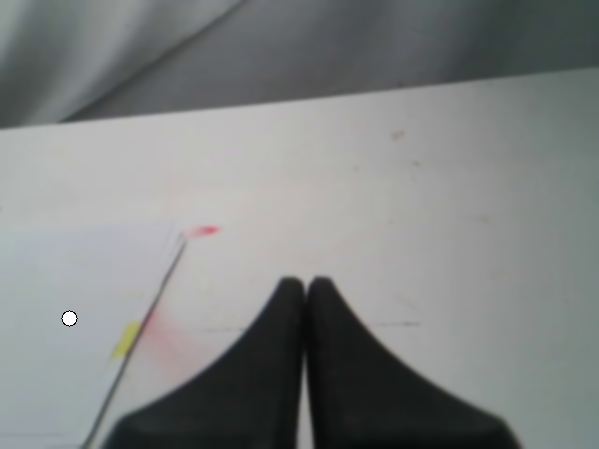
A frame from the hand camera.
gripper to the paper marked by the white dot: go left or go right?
left
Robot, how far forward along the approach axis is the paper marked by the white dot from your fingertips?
21.5 centimeters
